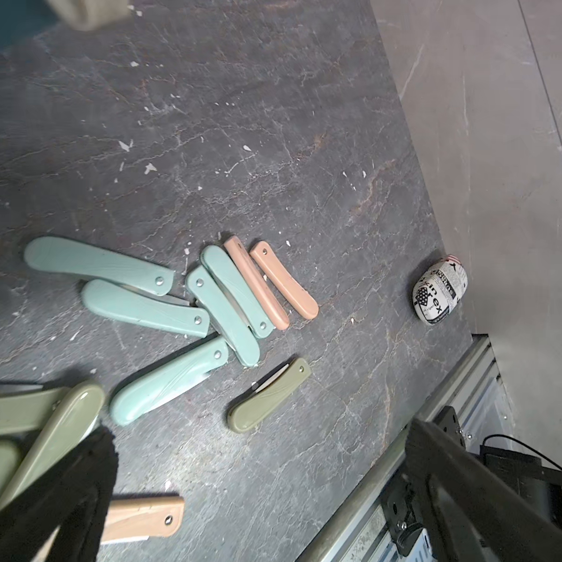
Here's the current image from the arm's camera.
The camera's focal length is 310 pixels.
Seen from the gripper's frame, the fingertips reach the teal knife at column 55, row 254 by moving 14.1cm left, 0.1cm up and 13.0cm forward.
